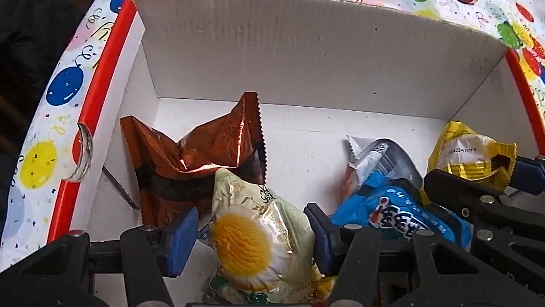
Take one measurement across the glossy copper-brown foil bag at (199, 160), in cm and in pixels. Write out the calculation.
Real span ≈ 8.1 cm
Edge pixels: (136, 173), (264, 147)
Apparent span = √((264 - 136)² + (173 - 147)²) = 131 px
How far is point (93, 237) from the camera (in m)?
0.146
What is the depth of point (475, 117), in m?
0.233
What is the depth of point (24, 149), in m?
0.240
